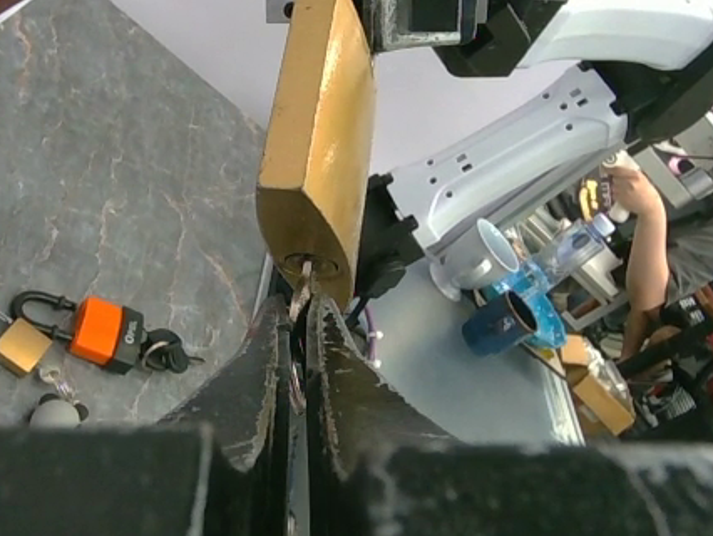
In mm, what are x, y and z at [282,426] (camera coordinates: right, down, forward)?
(-9, 19, 78)

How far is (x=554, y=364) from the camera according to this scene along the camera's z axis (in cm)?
102.0

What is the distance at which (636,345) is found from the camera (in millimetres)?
3772

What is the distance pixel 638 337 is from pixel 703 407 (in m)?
0.482

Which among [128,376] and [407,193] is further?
[407,193]

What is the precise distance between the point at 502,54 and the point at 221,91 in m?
0.544

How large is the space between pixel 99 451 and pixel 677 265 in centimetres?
147.0

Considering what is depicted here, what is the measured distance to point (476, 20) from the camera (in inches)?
8.81

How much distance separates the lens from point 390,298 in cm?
79.4

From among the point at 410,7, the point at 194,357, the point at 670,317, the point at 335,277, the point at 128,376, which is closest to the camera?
the point at 335,277

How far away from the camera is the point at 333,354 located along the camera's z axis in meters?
0.106

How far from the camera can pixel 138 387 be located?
17.61 inches

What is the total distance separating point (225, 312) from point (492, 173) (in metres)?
0.254

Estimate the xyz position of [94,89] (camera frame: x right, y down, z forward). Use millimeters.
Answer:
(-249, -169, 597)

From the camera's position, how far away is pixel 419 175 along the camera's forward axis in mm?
561

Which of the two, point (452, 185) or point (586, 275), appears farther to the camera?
point (586, 275)

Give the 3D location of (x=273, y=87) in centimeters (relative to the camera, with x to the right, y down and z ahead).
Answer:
(-10.6, -23.0, 81.9)

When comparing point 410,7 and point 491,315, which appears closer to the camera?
point 410,7

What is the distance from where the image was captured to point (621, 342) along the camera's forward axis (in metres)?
3.945

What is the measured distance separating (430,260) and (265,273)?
0.352 meters

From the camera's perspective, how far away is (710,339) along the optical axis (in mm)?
3441

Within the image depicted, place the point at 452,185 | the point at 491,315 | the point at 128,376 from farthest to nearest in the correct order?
the point at 491,315 > the point at 452,185 > the point at 128,376

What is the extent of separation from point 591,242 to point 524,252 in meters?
0.321
